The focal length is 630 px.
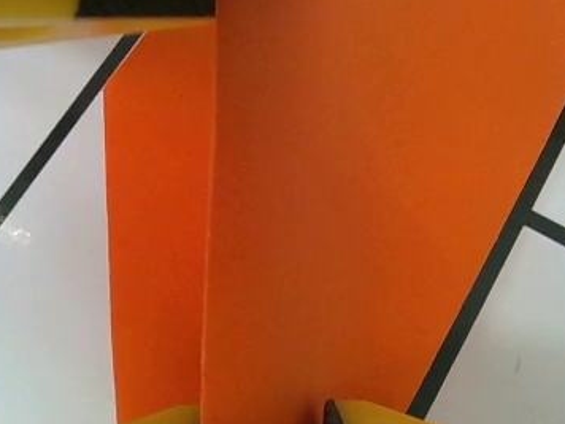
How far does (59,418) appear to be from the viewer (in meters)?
0.13

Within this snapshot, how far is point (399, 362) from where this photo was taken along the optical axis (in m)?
0.13

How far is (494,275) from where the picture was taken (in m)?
0.13

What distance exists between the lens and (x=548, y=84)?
0.475 feet

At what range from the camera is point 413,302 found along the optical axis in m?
0.13

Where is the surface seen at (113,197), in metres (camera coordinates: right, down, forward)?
(-0.038, -0.003, 0.139)

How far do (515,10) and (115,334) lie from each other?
11.7cm

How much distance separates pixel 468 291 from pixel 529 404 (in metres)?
0.03

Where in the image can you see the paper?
[386, 135]

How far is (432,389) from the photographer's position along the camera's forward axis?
0.13 metres

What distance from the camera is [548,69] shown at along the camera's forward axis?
0.14 meters

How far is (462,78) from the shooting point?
14.2 centimetres

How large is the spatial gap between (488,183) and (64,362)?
0.10 metres

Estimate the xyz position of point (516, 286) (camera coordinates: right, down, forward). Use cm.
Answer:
(4.9, 1.6, 13.3)

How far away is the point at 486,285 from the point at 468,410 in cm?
2.6
